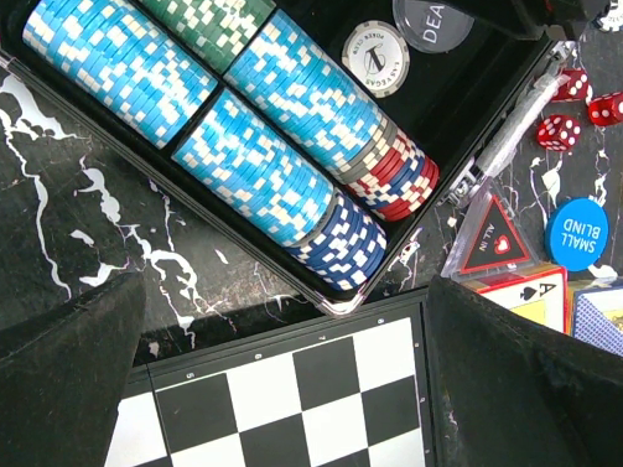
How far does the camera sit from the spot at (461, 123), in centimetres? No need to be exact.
26 cm.
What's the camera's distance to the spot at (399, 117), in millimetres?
272 mm.
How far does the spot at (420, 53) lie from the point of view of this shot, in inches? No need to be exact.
11 in.
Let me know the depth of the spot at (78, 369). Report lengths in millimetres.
103 mm.
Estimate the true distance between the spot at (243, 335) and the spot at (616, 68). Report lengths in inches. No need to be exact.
12 in.
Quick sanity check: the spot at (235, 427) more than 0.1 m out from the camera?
Yes.
